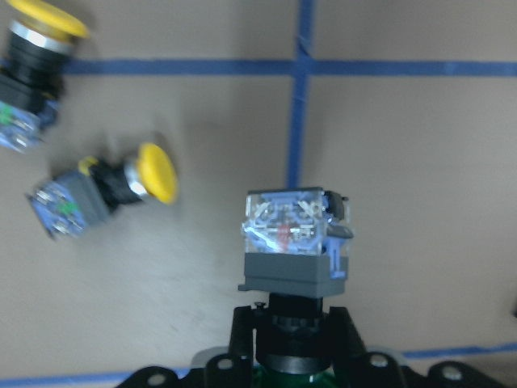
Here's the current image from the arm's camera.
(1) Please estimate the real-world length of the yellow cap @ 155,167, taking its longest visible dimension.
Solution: 4.4 cm
